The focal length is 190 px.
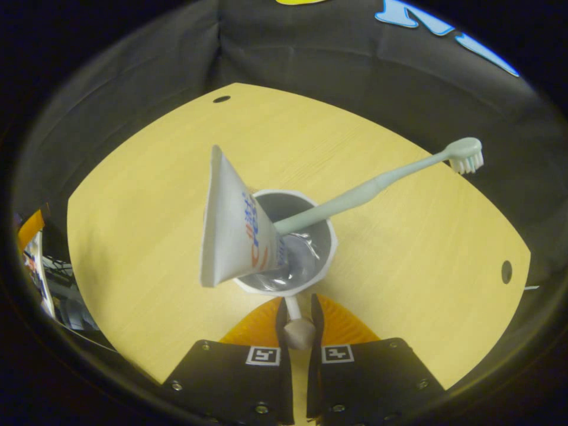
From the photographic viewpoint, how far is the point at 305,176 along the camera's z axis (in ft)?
0.94

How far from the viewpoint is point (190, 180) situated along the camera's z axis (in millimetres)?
305

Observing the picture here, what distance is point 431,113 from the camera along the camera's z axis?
280 mm

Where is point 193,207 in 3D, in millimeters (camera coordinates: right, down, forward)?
(-142, -11, 275)

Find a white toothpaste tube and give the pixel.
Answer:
[232, 231]

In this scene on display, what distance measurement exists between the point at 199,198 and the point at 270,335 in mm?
259

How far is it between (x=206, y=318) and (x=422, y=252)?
304 mm

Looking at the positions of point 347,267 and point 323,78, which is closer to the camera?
point 347,267

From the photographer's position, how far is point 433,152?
1.133 ft

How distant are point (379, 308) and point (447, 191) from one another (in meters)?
0.27

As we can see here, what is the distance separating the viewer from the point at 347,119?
1.222 feet

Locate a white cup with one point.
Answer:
(307, 254)

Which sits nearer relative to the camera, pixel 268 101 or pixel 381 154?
pixel 381 154

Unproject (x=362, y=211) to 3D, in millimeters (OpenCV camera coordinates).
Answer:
(109, -3, 249)

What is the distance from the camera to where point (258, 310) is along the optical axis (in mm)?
116

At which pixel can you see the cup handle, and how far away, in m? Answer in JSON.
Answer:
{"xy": [297, 331], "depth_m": 0.094}

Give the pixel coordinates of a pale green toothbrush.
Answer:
[380, 183]

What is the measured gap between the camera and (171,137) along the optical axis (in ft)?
1.27

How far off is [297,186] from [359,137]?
19.1 centimetres

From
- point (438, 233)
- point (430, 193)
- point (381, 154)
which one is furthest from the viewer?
point (381, 154)

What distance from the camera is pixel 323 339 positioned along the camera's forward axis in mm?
75
